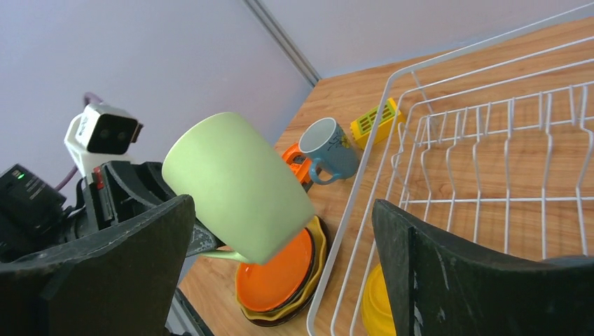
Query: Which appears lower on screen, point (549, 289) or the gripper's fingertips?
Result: In the picture, point (549, 289) appears lower than the gripper's fingertips.
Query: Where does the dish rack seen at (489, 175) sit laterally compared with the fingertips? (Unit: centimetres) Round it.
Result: Just about 27 centimetres to the right.
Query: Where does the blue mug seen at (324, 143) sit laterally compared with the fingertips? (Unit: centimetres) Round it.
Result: Just about 6 centimetres to the right.
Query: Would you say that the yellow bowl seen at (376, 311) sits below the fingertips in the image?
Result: Yes.
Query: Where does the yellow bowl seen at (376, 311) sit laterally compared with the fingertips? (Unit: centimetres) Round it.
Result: Just about 9 centimetres to the right.
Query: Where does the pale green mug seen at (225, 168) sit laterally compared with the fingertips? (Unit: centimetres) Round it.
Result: Just about 4 centimetres to the left.
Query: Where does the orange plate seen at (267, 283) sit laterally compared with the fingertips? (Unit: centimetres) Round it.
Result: Just about 4 centimetres to the left.
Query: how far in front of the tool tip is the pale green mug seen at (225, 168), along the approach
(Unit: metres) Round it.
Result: I'd say 0.05 metres.
